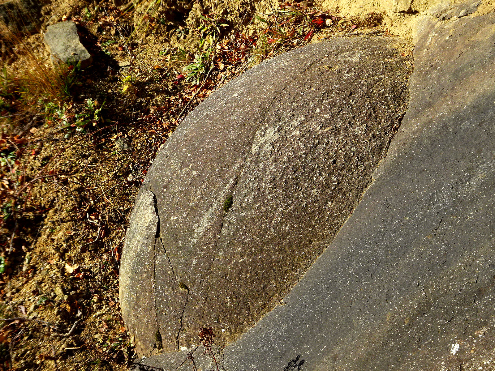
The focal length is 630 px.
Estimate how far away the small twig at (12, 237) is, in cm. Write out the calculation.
Endpoints: (16, 220), (9, 254)
Actual span ≈ 12.7 cm
Apparent span = √((16 − 9)² + (254 − 220)²) = 35 px
Distance = focal length × actual span ÷ apparent span = 630 × 12.7 ÷ 35 = 228.6 cm
